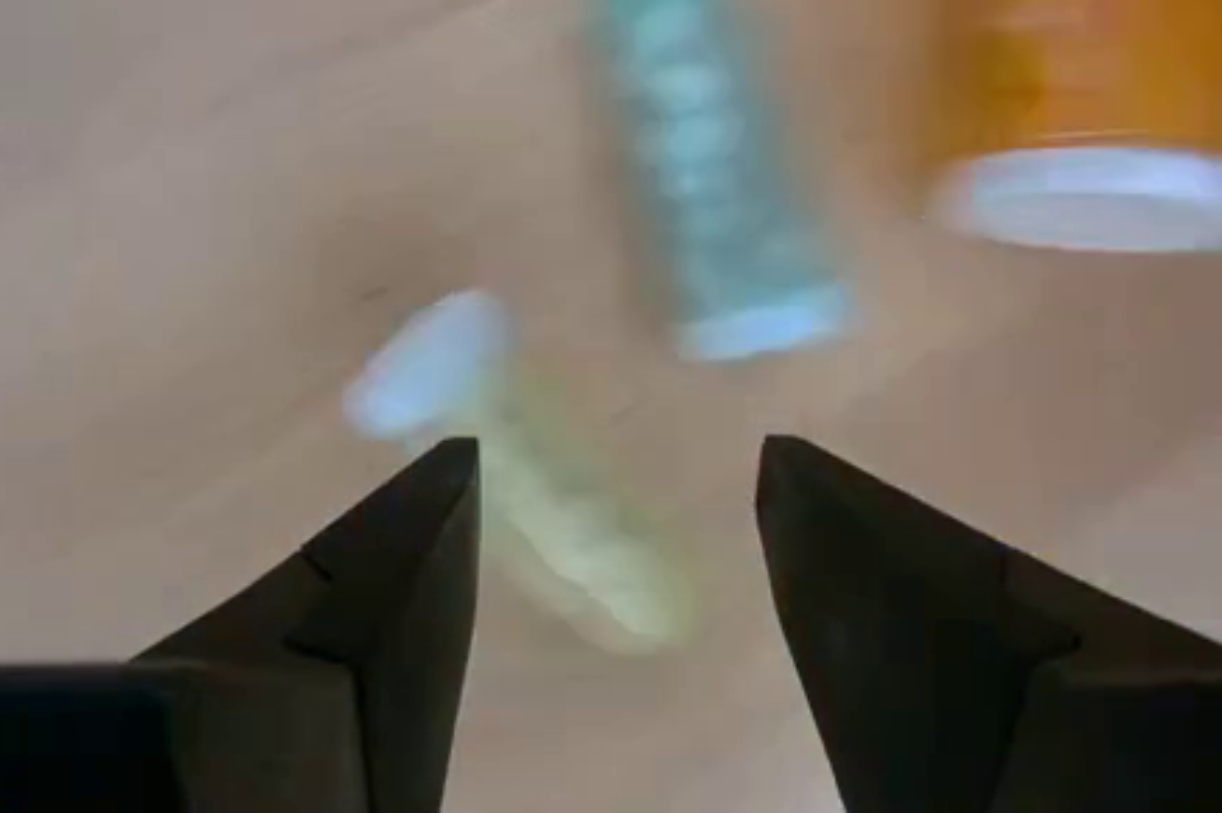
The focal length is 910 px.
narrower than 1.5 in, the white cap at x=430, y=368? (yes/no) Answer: yes
